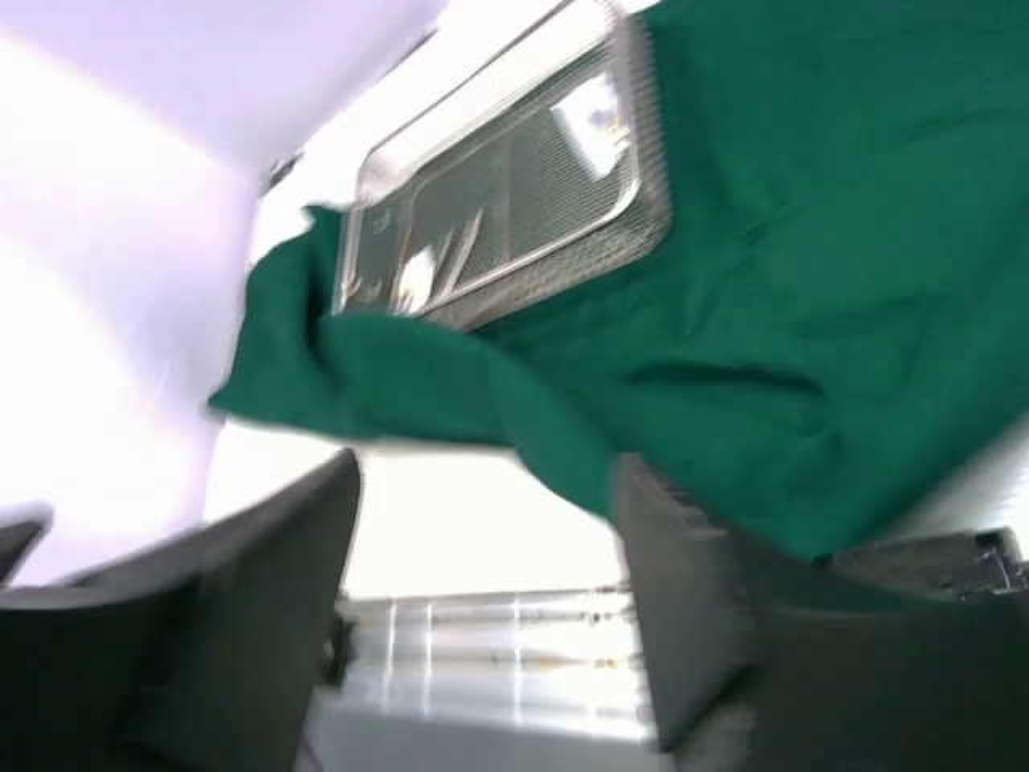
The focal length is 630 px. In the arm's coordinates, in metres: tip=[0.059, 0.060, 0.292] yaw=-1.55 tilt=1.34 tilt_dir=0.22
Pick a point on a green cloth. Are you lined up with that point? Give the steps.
Green cloth: at (815, 349)
Where the gripper would land if lowered straight down: (838, 567)
Gap right in the image ≈ 0.013 m (measured in the arm's xy plane; from this camera angle, the point appears left of the landing spot)
Gap up in the image ≈ 0.125 m
Image right, in the arm's axes = (cos(yaw), sin(yaw)) = (cos(-1.55), sin(-1.55)) = (0.021, -1.000)
Image up, in the arm's axes = (-sin(yaw), cos(yaw)) = (1.000, 0.021)
Move = gap right · image right + gap up · image up = 0.013 · (0.021, -1.000) + 0.125 · (1.000, 0.021) = (0.125, -0.010) m
New position = tip + move = (0.059, 0.060) + (0.125, -0.010) = (0.184, 0.050) m
Distance to move = √(0.125² + (-0.010)²) = 0.125 m
Lined up (within 0.02 m)? 0.125 ≥ 0.02, so no
